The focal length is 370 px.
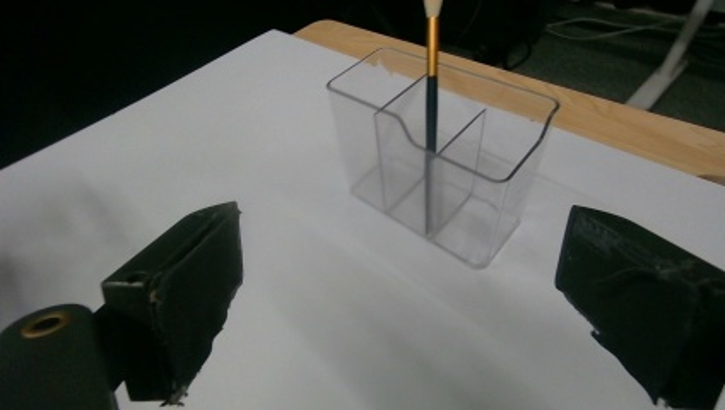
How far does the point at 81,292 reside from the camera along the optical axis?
27.9 centimetres

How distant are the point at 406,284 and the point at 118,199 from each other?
0.911 feet

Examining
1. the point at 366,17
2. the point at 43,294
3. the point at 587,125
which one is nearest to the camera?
the point at 43,294

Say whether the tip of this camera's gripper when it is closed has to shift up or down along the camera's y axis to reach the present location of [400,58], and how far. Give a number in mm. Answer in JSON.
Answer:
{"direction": "up", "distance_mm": 108}

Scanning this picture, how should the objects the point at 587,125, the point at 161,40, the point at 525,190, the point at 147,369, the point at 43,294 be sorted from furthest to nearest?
the point at 161,40 > the point at 587,125 > the point at 43,294 > the point at 525,190 > the point at 147,369

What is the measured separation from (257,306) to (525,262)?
18.6 cm

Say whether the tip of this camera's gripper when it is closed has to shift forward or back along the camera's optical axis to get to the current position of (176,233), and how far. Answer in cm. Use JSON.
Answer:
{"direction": "back", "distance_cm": 3.8}

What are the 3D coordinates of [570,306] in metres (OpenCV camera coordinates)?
(0.129, 0.063, 0.229)

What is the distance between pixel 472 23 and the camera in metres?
1.479

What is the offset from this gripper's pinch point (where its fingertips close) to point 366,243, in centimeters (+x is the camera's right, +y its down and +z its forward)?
(-0.5, 2.3, 16.6)

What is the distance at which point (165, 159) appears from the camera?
1.224 ft

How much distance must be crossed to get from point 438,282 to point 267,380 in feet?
0.405

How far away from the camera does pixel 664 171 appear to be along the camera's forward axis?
28.9 cm

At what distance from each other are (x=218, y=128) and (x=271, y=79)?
0.329 feet

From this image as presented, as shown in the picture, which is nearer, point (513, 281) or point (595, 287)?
point (595, 287)

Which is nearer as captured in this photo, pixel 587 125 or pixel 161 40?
pixel 587 125

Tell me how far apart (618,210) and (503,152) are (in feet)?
0.369

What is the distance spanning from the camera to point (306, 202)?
31.3cm

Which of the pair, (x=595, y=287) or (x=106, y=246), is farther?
(x=106, y=246)

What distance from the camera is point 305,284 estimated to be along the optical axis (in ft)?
0.857

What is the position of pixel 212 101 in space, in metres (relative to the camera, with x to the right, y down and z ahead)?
(-0.175, -0.121, 0.435)

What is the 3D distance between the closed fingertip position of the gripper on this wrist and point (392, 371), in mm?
139

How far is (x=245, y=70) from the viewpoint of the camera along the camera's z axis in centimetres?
47.5

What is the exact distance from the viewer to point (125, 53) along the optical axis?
1051 mm

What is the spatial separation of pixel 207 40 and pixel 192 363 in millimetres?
1342

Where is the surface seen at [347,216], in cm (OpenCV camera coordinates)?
(-1.1, 0.9, 29.8)

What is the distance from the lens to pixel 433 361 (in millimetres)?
217
